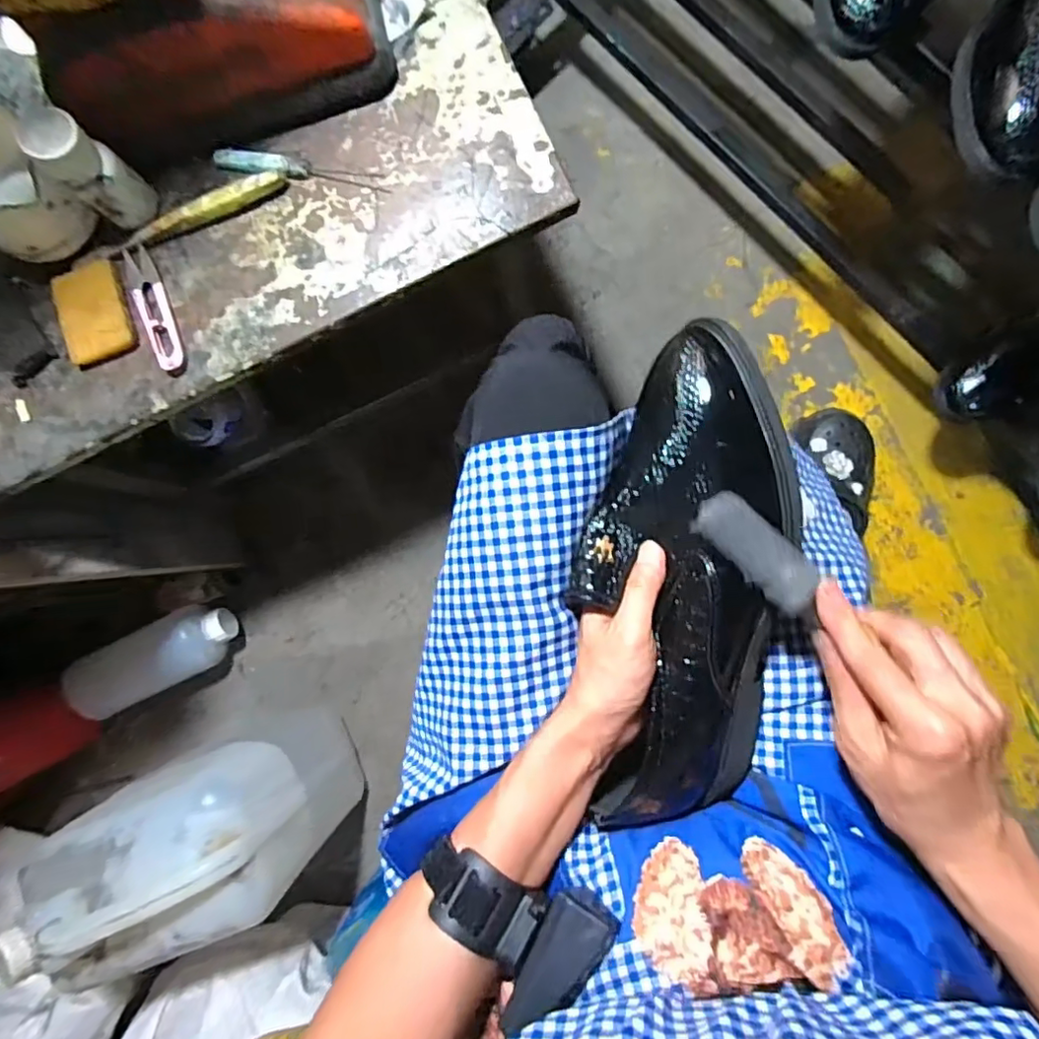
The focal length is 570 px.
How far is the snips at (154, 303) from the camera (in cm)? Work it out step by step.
Edges: (127, 250), (177, 376)
Actual span ≈ 10.2 cm
Span in the image = √((177 − 127)² + (376 − 250)²) = 136 px
Distance = focal length × actual span / span in the image = 570 × 10.2 / 136 = 42.8 cm
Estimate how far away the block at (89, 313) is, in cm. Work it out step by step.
Edges: (78, 263), (108, 361)
Actual span ≈ 7.8 cm
Span in the image = √((108 − 78)² + (361 − 263)²) = 102 px
Distance = focal length × actual span / span in the image = 570 × 7.8 / 102 = 43.6 cm
